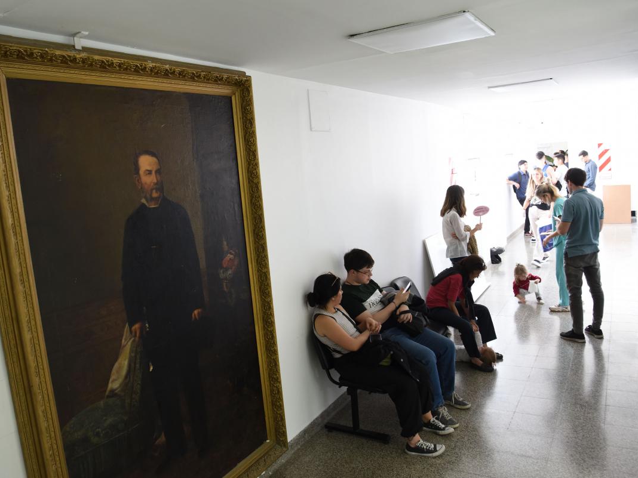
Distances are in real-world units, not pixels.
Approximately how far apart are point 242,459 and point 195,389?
0.75m

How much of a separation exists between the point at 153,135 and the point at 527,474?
315cm

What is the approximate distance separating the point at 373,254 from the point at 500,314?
98.2 inches

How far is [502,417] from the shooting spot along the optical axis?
4.17 m

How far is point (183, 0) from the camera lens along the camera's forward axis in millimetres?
2121

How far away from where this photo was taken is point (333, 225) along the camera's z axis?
4538 mm

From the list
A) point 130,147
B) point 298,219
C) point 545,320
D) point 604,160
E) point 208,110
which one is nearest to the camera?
point 130,147

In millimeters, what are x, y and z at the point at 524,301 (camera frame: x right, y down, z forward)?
(2827, 862, 7152)

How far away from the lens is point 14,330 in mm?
2169

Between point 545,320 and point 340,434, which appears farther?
point 545,320

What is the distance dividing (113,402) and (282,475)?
5.16 feet

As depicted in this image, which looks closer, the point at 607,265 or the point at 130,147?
the point at 130,147

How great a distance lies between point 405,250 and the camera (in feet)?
20.2

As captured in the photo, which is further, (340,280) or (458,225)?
(458,225)

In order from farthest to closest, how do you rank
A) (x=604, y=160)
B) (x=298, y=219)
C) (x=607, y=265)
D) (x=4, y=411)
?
(x=604, y=160) > (x=607, y=265) > (x=298, y=219) > (x=4, y=411)

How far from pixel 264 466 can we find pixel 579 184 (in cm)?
422

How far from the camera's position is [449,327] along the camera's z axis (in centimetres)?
626

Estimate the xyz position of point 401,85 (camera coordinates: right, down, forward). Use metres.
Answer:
(0.84, -1.57, 5.29)

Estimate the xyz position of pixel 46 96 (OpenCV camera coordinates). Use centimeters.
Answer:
(-124, -65, 233)

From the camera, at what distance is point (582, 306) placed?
17.9 feet

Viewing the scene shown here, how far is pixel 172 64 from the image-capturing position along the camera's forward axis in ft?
9.73

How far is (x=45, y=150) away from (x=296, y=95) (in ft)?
7.27

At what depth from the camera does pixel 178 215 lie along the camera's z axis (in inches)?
117
